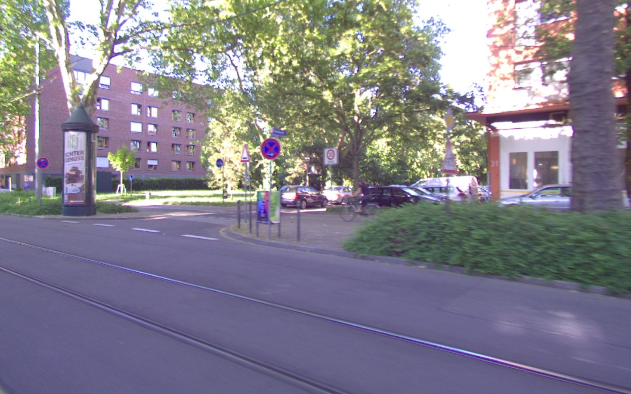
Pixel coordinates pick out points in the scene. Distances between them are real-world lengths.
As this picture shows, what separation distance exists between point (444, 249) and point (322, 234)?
4992 millimetres

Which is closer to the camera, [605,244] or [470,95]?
[605,244]

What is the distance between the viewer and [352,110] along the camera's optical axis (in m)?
23.2

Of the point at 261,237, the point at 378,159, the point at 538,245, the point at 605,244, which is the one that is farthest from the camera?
the point at 378,159

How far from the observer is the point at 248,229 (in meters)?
14.3

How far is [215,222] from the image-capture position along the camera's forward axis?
723 inches

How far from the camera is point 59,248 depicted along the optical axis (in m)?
10.1

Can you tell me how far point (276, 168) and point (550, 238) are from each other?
34617mm

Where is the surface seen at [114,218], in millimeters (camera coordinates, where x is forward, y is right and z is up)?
(19675, -9543, -989)

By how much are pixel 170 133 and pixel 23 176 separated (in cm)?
2518

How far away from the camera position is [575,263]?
713 centimetres

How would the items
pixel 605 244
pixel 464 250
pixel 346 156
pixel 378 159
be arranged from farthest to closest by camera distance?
pixel 378 159, pixel 346 156, pixel 464 250, pixel 605 244

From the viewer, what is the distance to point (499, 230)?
8152 mm

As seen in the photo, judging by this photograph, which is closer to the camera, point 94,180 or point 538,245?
point 538,245

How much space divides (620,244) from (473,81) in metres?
42.8

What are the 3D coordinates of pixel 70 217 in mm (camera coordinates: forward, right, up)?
(19580, -11685, -956)

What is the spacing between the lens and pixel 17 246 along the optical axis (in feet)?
34.1

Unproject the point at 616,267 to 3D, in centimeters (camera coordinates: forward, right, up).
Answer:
(678, 439, -100)

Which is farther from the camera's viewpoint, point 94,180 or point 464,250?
point 94,180

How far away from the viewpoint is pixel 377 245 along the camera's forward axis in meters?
9.22

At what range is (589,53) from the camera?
826 centimetres

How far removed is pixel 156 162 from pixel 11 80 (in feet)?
138

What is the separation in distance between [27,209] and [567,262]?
77.3 ft
